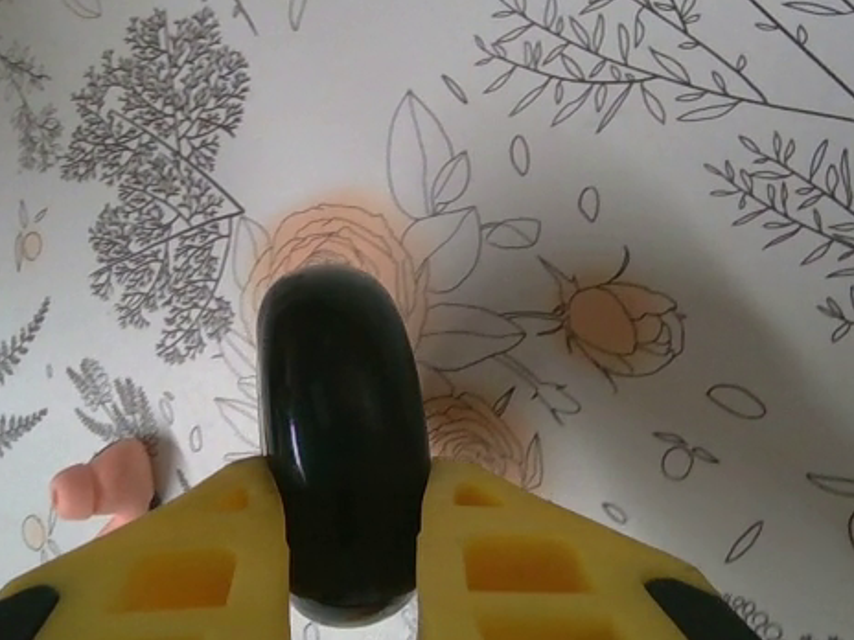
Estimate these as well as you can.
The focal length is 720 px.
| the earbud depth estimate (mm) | 154 |
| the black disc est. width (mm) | 20 |
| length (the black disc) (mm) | 43 |
